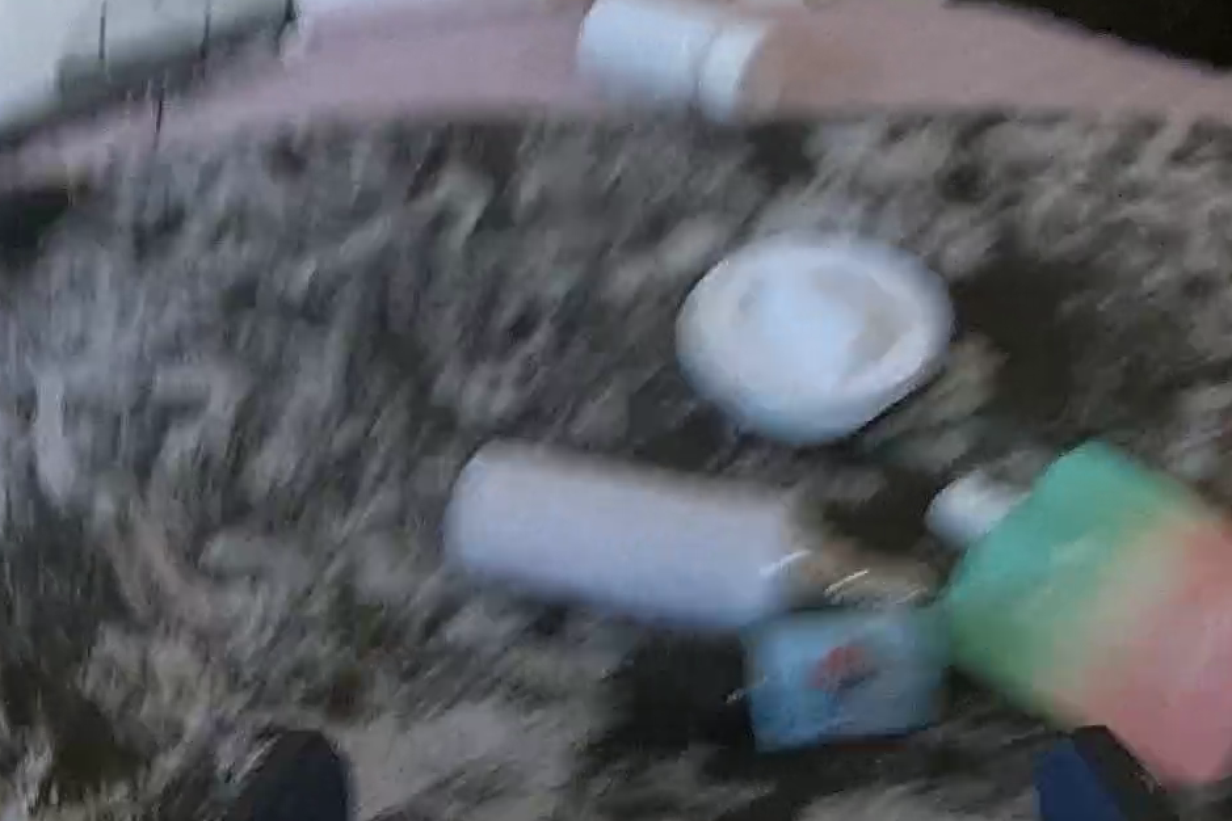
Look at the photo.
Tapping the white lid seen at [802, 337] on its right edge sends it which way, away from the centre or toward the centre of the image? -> toward the centre
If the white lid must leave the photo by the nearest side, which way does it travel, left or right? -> right
